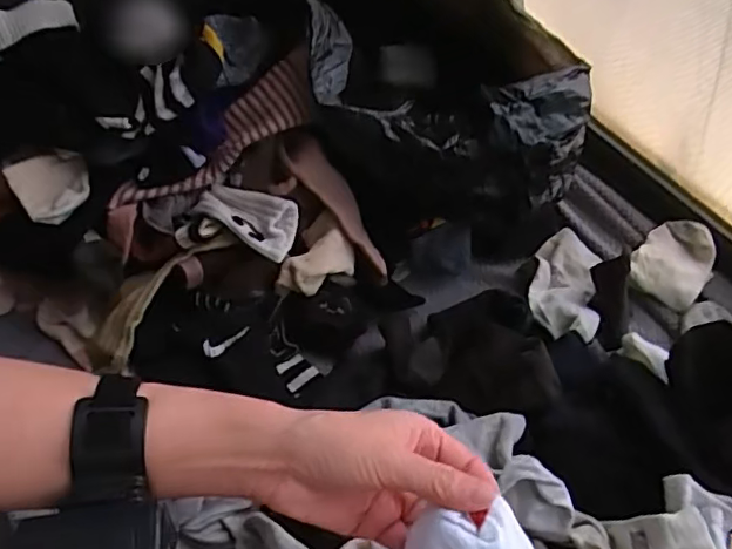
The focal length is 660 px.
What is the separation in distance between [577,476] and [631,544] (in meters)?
0.07

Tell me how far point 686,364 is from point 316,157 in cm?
37.8

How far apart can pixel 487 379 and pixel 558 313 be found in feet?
0.36

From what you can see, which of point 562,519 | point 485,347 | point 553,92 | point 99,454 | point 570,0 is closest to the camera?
point 99,454

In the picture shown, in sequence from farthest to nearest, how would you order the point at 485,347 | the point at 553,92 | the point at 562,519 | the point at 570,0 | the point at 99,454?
1. the point at 570,0
2. the point at 553,92
3. the point at 485,347
4. the point at 562,519
5. the point at 99,454

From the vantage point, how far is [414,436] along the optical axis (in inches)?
14.54

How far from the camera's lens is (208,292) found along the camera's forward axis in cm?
65.5

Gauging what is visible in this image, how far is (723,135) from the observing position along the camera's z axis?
0.67m

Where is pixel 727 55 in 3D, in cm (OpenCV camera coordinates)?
(34.0, -20.6, 61.9)

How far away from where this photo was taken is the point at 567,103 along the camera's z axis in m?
0.65

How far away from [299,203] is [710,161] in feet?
1.41

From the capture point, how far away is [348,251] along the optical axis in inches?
25.16

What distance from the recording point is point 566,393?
0.55m

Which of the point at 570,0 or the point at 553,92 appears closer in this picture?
the point at 553,92

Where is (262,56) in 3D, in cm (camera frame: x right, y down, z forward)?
(-10.5, -22.0, 66.5)

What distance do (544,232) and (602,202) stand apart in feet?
0.32

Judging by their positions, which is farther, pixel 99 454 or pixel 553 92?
pixel 553 92

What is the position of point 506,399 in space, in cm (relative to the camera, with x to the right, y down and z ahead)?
(12.0, 10.7, 56.1)

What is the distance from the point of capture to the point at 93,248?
60.5 centimetres

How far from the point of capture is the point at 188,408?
0.35 m

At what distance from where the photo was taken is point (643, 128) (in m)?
0.72

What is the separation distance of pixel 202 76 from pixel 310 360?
29.0cm

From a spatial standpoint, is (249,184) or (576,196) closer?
(249,184)
